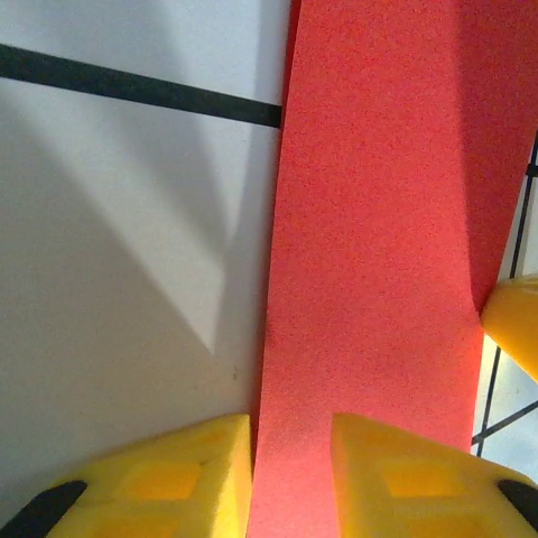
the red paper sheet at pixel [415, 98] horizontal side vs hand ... right
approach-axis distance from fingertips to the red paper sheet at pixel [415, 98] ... 4.0 cm
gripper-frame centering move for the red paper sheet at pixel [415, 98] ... 2.9 cm to the right; 6.3 cm up
